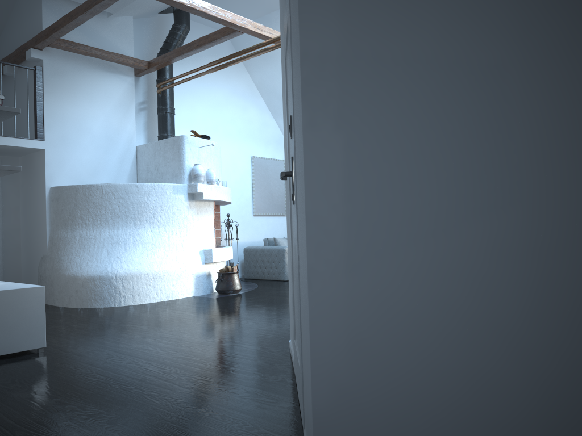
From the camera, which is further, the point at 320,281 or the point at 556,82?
the point at 320,281

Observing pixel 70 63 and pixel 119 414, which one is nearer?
pixel 119 414

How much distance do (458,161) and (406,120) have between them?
19 cm

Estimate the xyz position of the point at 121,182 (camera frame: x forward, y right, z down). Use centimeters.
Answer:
(777, -262, -55)

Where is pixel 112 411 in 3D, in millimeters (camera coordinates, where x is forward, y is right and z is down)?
(2500, -884, 960)

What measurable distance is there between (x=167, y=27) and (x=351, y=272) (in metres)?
8.40

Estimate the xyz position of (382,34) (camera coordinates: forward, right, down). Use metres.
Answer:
(1.40, 0.25, -0.51)

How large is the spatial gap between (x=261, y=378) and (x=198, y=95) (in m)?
7.15

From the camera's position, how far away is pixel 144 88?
8351mm

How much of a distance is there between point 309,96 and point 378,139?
0.30 meters

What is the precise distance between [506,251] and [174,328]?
13.0 feet

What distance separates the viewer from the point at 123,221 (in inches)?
265

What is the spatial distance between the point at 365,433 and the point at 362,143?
83cm

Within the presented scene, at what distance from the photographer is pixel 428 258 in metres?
1.31

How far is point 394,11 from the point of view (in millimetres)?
1371

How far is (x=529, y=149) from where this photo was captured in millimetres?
1140

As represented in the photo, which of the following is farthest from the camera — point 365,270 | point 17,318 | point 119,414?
point 17,318

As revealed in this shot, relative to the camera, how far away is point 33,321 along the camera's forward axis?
12.5ft

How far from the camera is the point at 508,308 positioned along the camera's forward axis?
117 cm

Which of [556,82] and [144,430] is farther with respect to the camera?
[144,430]

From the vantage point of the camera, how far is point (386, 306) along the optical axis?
1.39 m

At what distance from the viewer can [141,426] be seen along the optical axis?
229 centimetres

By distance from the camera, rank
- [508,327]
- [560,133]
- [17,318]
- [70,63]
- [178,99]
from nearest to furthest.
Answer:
[560,133], [508,327], [17,318], [70,63], [178,99]
